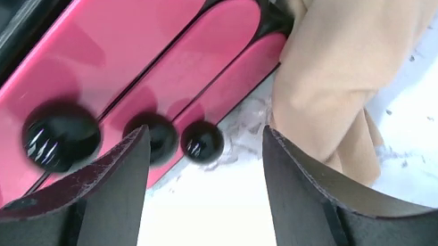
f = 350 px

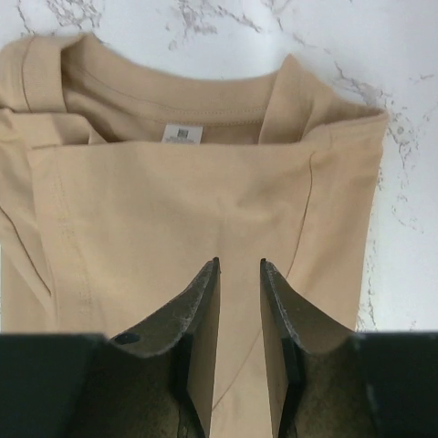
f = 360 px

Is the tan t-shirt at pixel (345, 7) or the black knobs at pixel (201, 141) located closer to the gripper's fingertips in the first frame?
black knobs
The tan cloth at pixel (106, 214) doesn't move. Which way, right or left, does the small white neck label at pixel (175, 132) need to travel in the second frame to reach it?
left
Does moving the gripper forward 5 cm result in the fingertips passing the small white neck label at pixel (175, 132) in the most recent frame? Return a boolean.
False
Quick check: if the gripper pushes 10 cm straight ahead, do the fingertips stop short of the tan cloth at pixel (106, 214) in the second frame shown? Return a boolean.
False
